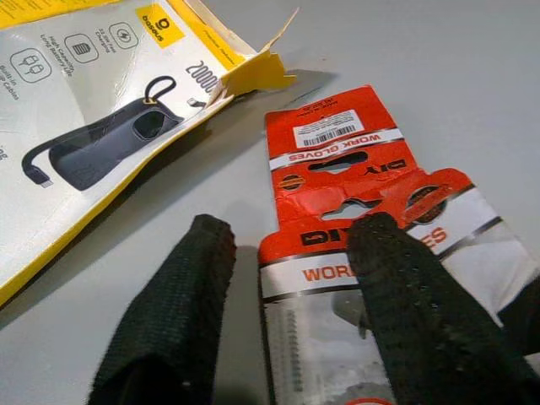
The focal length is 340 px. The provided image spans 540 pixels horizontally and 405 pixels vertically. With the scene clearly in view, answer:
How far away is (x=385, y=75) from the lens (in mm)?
174

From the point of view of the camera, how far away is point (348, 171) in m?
0.123

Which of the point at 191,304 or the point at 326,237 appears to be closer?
the point at 191,304

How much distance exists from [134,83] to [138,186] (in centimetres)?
5.7

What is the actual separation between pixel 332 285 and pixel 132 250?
0.071 m

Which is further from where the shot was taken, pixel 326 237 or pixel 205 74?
pixel 205 74

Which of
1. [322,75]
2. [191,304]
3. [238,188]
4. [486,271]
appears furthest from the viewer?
[322,75]

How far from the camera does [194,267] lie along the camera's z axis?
7.8 cm

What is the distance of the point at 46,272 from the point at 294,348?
0.294ft

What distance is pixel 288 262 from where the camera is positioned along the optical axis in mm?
101

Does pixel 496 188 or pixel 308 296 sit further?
pixel 496 188

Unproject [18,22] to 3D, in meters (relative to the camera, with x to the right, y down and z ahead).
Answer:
(-0.109, -0.076, 0.147)

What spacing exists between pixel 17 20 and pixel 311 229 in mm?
155

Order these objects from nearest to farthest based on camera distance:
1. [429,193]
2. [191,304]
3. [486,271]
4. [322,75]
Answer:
1. [191,304]
2. [486,271]
3. [429,193]
4. [322,75]

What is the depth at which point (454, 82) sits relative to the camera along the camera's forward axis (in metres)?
0.165

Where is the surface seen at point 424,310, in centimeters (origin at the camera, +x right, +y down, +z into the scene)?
(2.9, 2.1, 6.3)

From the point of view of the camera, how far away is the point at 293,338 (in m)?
0.089

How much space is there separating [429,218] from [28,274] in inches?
5.18

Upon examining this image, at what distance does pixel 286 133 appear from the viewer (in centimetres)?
14.4

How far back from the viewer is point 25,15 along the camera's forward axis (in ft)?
0.490

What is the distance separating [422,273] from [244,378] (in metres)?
0.053

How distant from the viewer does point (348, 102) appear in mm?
149

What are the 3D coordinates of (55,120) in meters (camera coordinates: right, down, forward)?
(-0.091, -0.033, 0.143)
